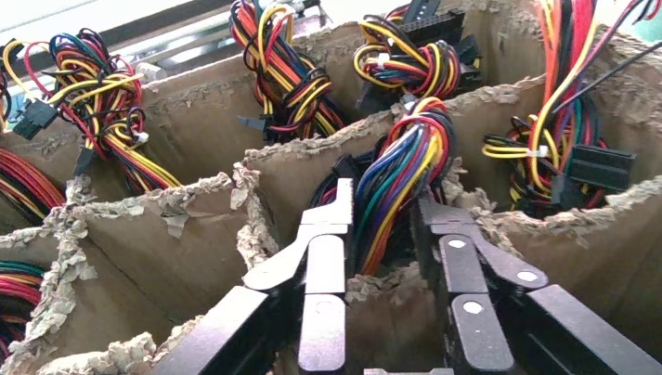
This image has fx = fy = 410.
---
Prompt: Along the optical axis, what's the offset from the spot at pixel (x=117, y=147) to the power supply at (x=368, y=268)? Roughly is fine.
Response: About -0.09 meters.

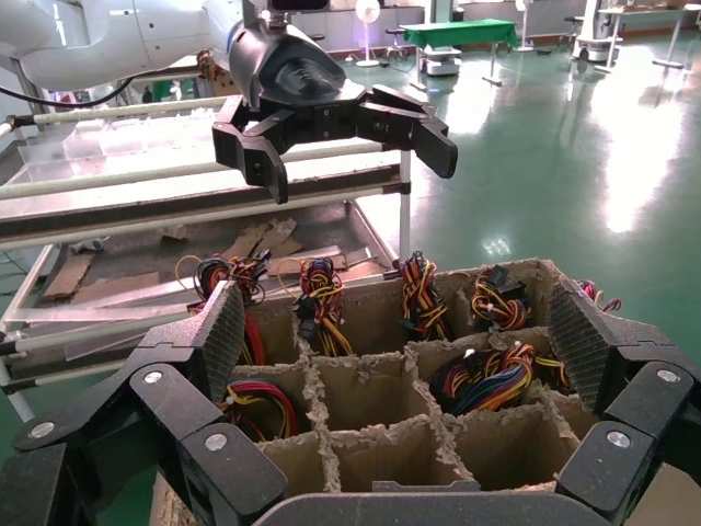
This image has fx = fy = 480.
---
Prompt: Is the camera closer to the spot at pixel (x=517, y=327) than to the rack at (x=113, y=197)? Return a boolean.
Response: True

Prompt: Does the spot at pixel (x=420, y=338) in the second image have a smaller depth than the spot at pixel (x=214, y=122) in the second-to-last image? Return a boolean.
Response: False

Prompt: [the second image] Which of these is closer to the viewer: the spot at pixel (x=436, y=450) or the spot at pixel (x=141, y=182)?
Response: The spot at pixel (x=436, y=450).

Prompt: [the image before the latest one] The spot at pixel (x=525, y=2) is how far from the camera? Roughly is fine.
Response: About 0.23 meters.

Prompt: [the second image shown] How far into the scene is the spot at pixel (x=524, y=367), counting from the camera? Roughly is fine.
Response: About 0.39 meters.

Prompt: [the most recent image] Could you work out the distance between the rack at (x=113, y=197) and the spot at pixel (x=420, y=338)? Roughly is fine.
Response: About 0.86 meters.

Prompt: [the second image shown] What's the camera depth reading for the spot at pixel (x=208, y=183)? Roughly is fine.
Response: About 1.13 meters.

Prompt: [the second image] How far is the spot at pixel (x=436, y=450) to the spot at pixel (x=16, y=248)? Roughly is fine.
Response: About 1.03 meters.

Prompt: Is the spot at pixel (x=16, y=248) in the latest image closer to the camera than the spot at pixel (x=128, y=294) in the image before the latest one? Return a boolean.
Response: False

